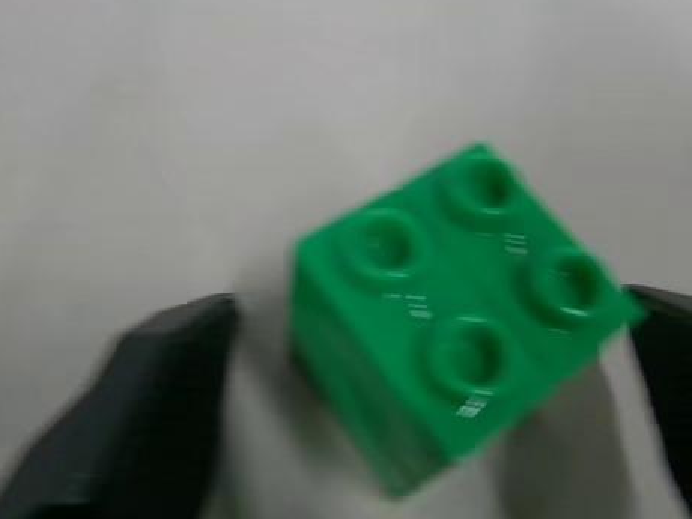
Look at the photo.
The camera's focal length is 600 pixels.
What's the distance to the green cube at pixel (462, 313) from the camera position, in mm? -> 77 mm
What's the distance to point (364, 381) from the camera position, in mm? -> 81 mm
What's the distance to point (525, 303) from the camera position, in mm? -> 78 mm
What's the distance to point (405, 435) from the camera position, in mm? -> 77 mm
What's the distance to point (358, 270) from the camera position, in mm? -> 78 mm
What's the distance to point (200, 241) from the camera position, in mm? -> 112 mm
